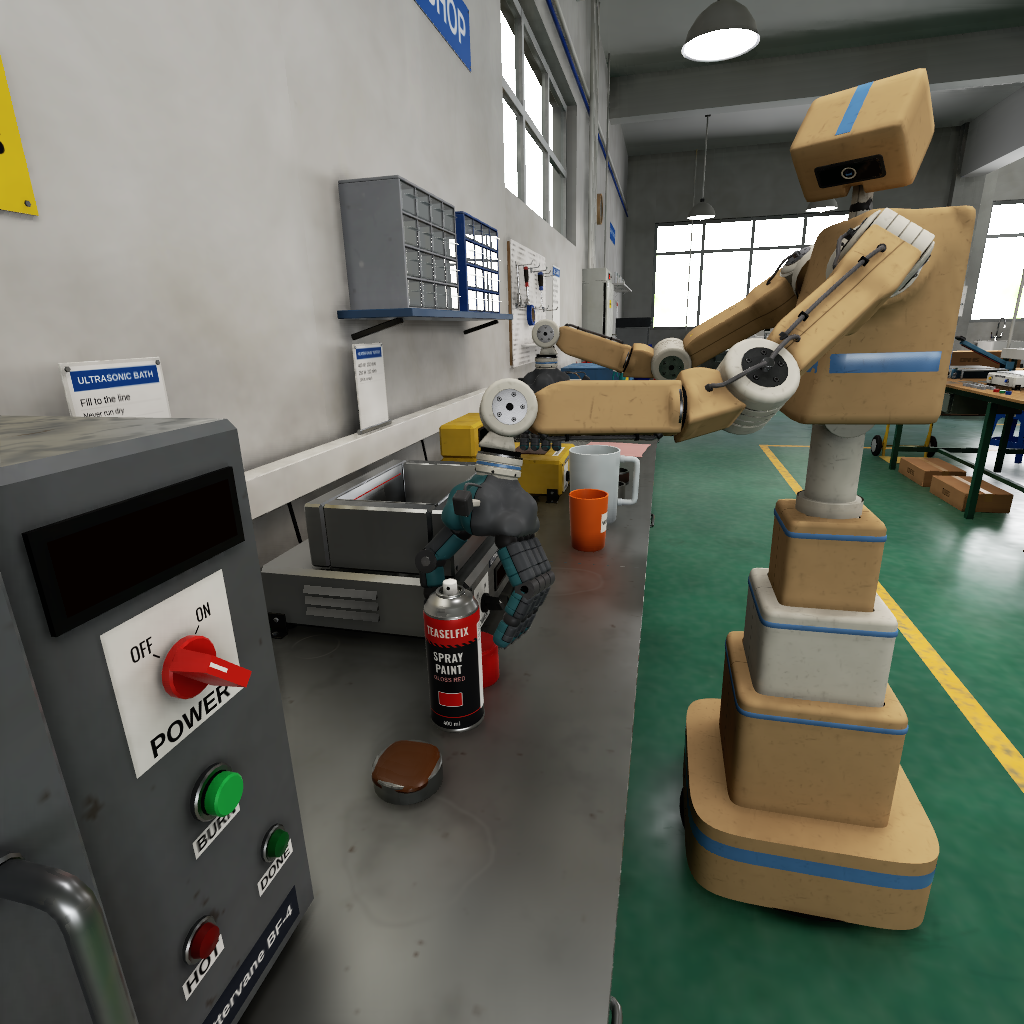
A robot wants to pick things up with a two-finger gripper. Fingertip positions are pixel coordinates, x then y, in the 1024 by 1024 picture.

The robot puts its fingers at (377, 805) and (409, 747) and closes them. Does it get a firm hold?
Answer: Yes

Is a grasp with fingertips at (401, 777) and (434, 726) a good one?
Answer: No

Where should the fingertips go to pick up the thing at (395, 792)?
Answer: [[363, 784], [450, 768]]

